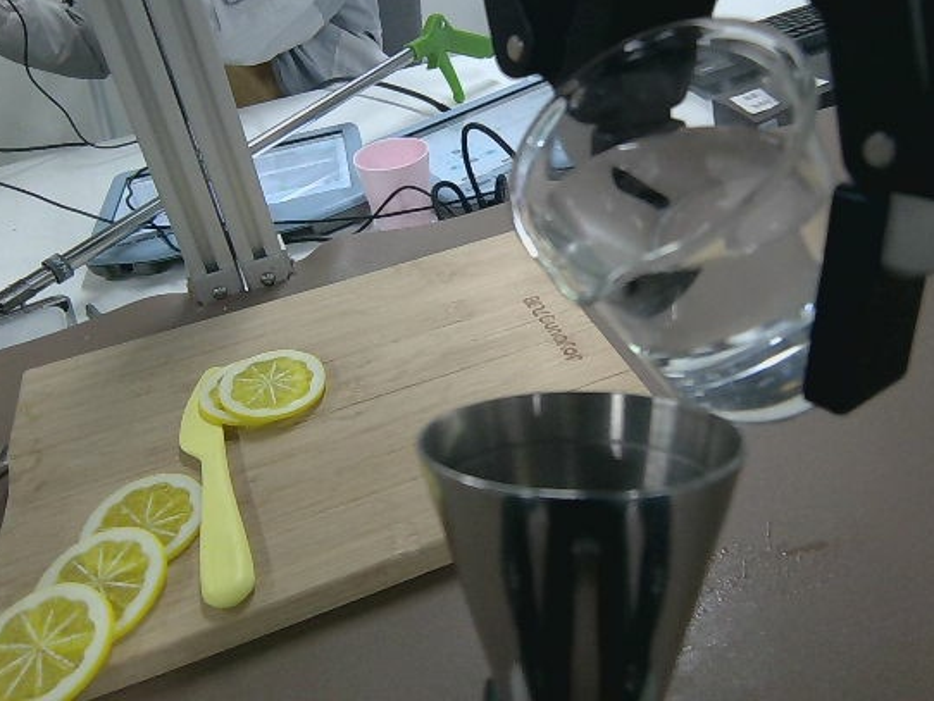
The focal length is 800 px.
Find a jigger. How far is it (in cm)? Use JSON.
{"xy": [583, 502], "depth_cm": 9.8}
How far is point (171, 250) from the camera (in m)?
0.797
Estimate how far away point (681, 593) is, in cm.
10.6
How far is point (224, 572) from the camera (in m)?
0.341
